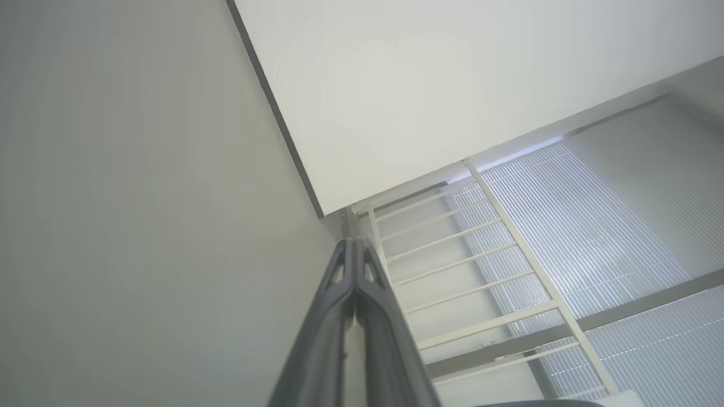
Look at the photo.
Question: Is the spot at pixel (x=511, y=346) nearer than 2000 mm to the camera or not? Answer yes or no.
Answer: yes

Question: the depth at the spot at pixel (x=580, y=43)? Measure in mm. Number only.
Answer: 1056

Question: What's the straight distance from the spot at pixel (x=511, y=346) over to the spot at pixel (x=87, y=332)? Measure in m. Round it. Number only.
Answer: 1.28

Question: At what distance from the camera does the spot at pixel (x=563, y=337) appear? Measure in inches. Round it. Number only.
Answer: 41

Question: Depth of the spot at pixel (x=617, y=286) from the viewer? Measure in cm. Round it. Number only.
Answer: 111

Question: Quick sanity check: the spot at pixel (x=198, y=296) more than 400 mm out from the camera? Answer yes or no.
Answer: yes

